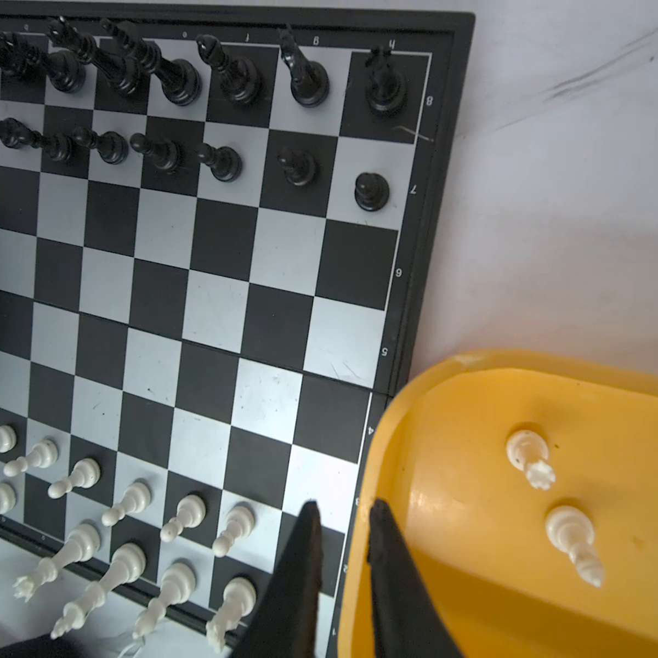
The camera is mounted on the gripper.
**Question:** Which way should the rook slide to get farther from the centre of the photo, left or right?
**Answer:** Right

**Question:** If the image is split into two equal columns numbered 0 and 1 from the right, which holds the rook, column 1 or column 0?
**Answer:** Column 0

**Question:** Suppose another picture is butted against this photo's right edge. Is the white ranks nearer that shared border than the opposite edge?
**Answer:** No

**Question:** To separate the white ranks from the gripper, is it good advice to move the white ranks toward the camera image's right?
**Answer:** No

